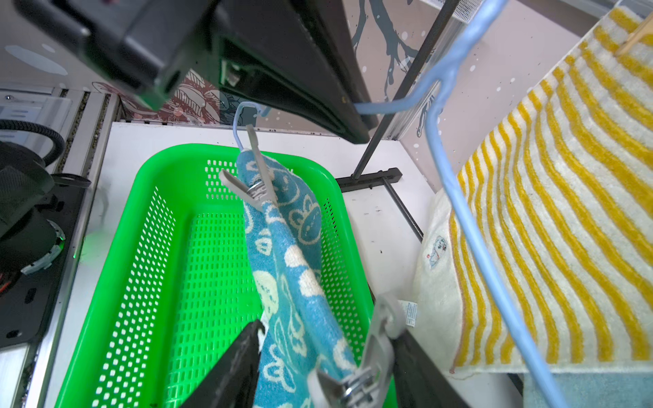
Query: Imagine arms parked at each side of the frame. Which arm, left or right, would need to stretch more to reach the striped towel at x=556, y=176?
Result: left
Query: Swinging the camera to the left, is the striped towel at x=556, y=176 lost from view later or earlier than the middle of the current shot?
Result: earlier
